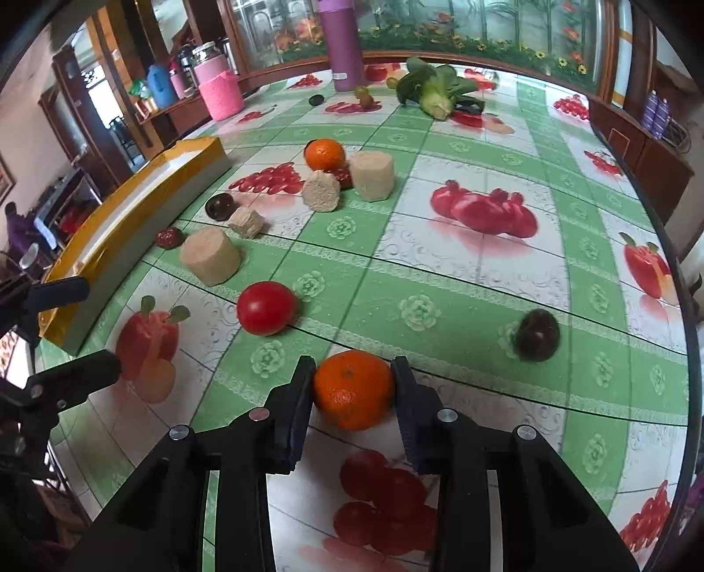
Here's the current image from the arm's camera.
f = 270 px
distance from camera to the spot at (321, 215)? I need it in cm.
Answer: 19.8 cm
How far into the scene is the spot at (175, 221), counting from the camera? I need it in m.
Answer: 0.238 m
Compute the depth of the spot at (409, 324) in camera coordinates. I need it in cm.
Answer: 14.1 cm
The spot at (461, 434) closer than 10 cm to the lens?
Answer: yes
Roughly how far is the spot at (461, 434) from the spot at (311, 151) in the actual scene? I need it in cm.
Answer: 22.1 cm
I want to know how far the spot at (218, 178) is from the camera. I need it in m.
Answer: 0.267 m
